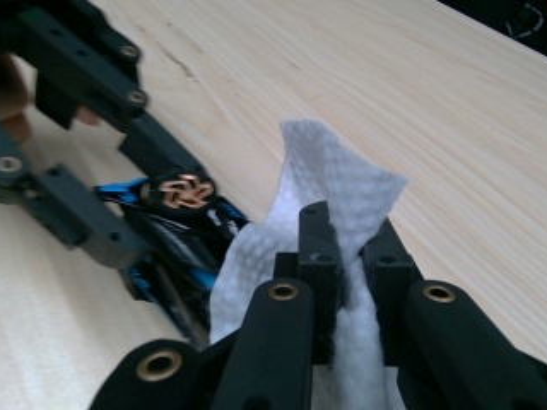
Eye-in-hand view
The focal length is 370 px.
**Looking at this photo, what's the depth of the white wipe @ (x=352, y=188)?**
9.0 cm

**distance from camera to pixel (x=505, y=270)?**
19.2 cm

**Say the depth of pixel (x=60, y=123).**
18.0 cm

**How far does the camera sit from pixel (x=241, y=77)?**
29.2 cm

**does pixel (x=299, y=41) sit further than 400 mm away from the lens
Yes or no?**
No

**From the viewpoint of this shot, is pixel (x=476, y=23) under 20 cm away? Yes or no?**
No

